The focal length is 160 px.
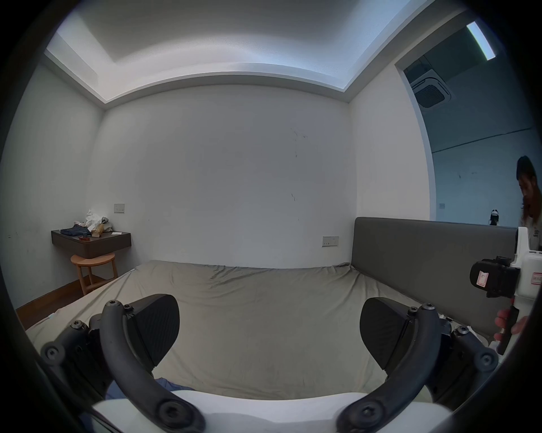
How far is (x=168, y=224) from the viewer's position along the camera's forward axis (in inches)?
49.96

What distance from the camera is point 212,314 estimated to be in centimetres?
65.9

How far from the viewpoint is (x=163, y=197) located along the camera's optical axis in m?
1.254

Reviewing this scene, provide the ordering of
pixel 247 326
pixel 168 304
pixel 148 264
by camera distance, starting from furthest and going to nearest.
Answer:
pixel 148 264, pixel 247 326, pixel 168 304

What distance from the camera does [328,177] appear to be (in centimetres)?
143.9

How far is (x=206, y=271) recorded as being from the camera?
46.46 inches

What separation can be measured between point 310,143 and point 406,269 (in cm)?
132.8

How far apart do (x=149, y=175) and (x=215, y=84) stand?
1165 mm

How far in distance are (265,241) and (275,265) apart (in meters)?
0.238

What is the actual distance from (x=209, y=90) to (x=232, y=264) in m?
1.772

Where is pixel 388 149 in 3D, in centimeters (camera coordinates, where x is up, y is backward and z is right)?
(55.9, -101.4, 95.8)

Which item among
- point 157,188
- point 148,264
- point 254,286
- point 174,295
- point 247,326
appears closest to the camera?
point 247,326

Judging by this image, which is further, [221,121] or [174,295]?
[221,121]

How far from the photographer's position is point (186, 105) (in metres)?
1.235

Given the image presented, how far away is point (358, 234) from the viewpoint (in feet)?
4.531

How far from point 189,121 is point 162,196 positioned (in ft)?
2.528

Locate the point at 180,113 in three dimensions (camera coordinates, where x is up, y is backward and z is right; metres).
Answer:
(1.047, -1.233, -0.916)

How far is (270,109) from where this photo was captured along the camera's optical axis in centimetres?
135.1

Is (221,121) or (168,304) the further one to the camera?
(221,121)

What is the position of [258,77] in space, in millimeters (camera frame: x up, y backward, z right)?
(1394, -1193, -125)

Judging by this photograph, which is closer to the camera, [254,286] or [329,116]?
[254,286]

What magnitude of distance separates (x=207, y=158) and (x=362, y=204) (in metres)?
1.512

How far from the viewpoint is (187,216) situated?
4.239 feet
